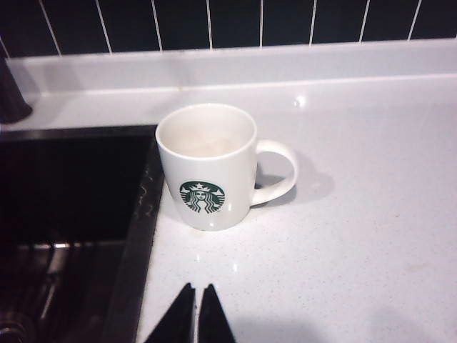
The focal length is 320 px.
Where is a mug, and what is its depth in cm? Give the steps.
Location: (210, 146)
Endpoints: (190, 105), (250, 206)
Apparent size = sqrt((250 - 190)**2 + (206 - 105)**2) = 117 px
Physical size ~ 11.1 cm
Distance from the camera = focal length * physical size / apparent size = 320 * 11.1 / 117 = 30.4 cm
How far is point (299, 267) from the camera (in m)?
0.275
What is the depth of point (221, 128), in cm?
31.2
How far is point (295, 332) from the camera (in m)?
0.235
